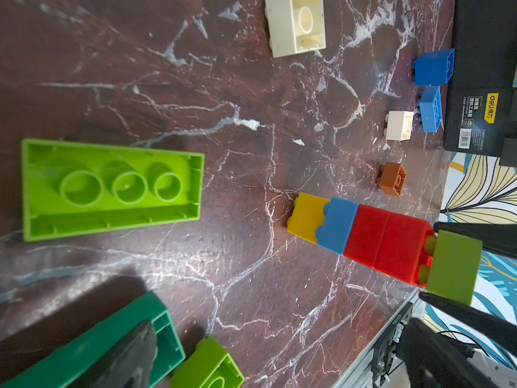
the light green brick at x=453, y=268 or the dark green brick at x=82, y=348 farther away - The light green brick
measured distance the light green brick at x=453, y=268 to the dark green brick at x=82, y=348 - 17.1 centimeters
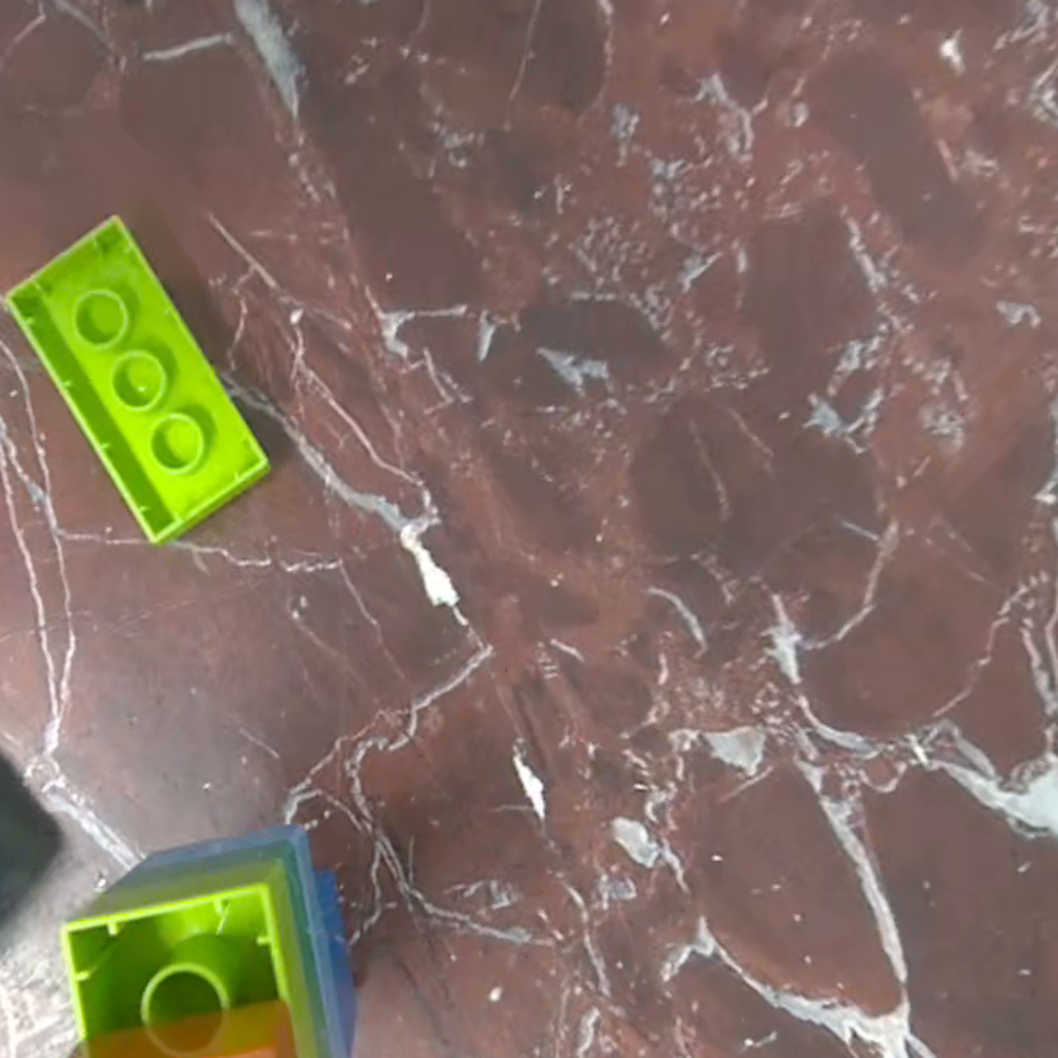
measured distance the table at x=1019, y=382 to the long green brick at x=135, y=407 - 20.7 centimeters
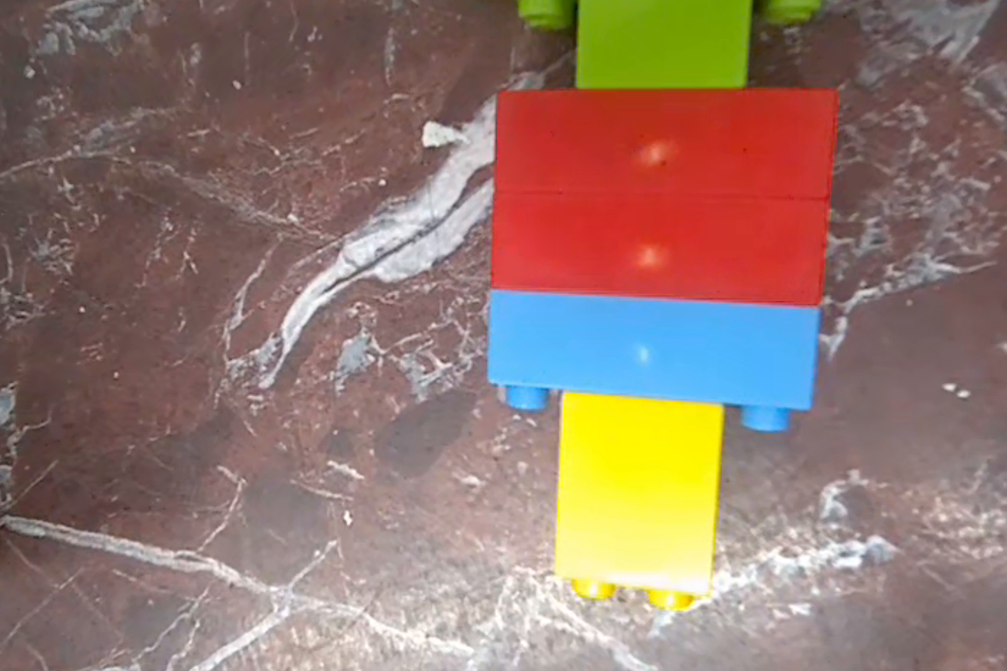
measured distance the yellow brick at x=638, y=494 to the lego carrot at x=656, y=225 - 5.2 centimeters
